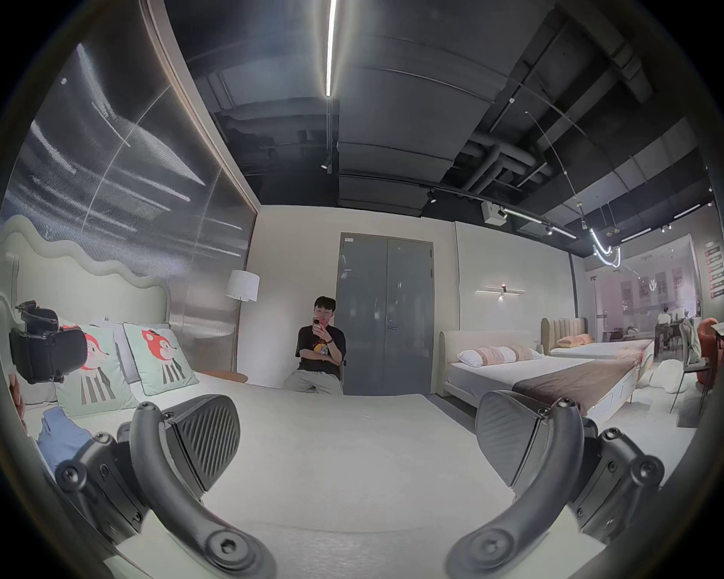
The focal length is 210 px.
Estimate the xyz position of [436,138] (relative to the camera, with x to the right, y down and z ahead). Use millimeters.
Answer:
(751, -1530, 1720)

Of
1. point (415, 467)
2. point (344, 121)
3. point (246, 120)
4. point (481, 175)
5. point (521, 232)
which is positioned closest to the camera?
point (415, 467)

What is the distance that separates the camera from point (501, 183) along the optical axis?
3.165 m

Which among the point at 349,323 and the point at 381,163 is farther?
the point at 349,323

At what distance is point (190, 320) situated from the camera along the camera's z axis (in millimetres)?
1626

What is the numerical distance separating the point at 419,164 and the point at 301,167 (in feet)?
7.307

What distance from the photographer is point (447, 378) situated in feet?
8.659

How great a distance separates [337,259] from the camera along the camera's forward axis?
3036mm

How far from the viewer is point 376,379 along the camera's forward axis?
2816 mm

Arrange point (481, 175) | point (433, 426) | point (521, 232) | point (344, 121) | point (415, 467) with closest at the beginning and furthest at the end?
point (415, 467) → point (433, 426) → point (344, 121) → point (481, 175) → point (521, 232)

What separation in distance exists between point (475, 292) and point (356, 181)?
2462mm

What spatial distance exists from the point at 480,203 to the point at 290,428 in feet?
14.604

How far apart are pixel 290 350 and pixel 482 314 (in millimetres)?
2968

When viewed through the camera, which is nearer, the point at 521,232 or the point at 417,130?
the point at 417,130

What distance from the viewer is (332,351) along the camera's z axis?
1.751 m

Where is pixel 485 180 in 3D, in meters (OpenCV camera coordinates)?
(2.087, -1.874, 2.943)

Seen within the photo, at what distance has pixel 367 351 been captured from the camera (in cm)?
286.7

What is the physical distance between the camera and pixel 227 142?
254.6 centimetres

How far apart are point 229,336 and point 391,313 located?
2222 millimetres

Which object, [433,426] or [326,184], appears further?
[326,184]

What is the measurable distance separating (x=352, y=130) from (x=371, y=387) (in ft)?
10.211

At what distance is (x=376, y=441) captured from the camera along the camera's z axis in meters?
0.677

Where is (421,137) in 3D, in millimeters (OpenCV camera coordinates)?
(598, -1537, 1742)
